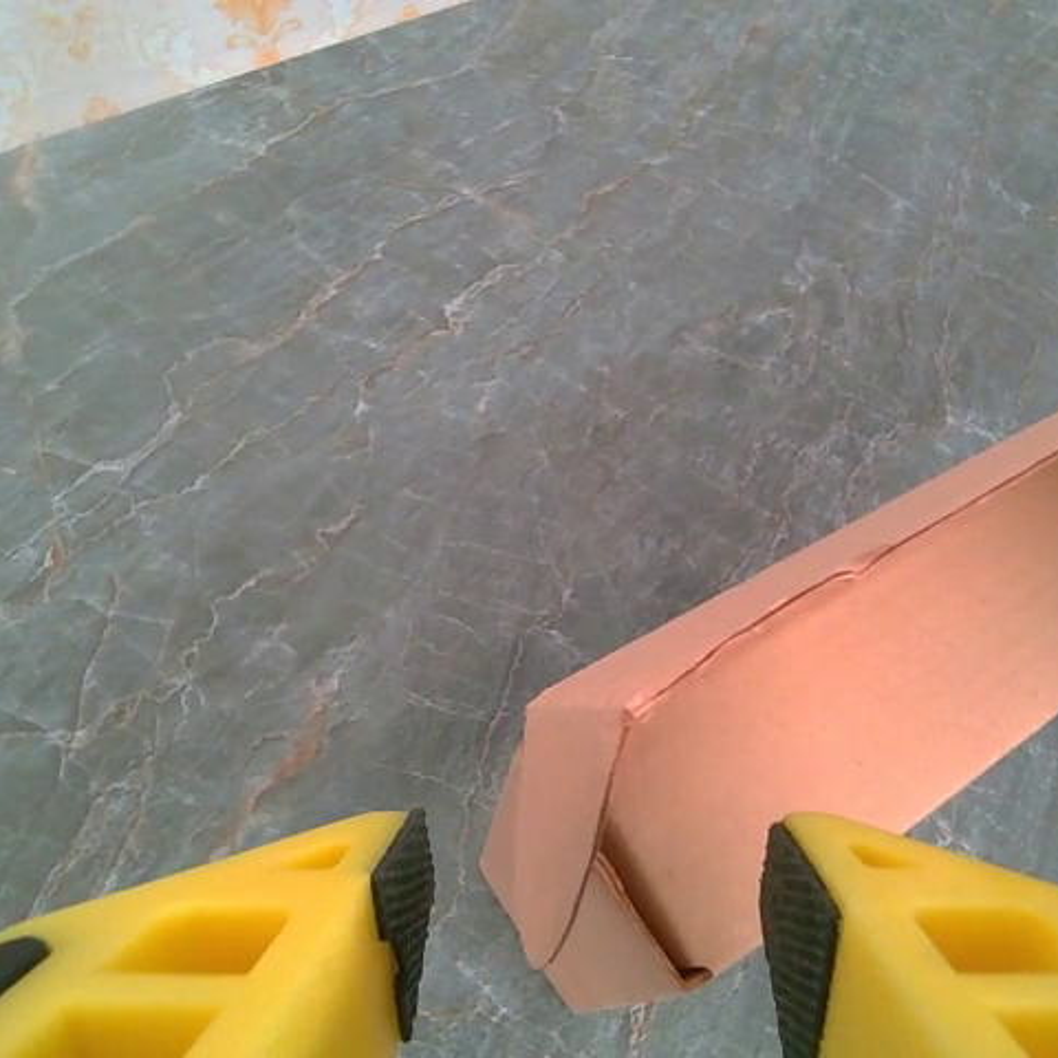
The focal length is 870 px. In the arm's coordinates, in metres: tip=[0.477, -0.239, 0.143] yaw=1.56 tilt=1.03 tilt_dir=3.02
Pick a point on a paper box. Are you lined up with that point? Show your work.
Paper box: pixel (931, 662)
Spot straight below the gripper: (503, 975)
Error right in the picture ≈ 0.059 m
Error up in the picture ≈ 0.036 m
Picture right, in the arm's axes = (cos(yaw), sin(yaw)) = (cos(1.56), sin(1.56)) = (0.011, 1.000)
Picture up, in the arm's axes = (-sin(yaw), cos(yaw)) = (-1.000, 0.011)
Move = error right × picture right + error up × picture up = 0.059 × (0.011, 1.000) + 0.036 × (-1.000, 0.011) = (-0.035, 0.059) m
Target = tip + move = (0.477, -0.239) + (-0.035, 0.059) = (0.442, -0.180) m
Length of the move = √((-0.035)² + 0.059²) = 0.069 m
Lined up (within 0.02 m)? 0.069 ≥ 0.02, so no
